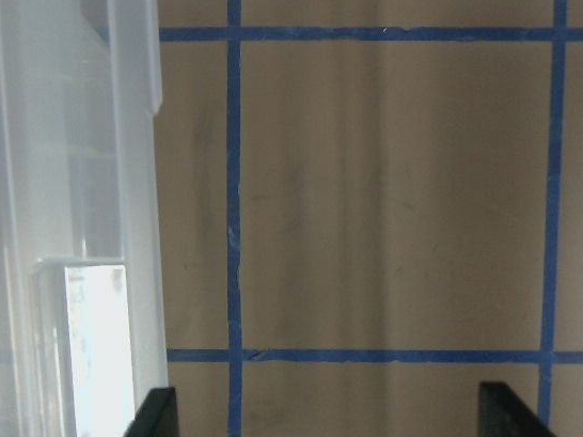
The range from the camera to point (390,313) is 14.9 inches.
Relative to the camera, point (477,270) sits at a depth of 14.8 inches.
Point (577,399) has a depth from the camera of 15.1 inches.
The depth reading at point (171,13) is 14.2 inches.
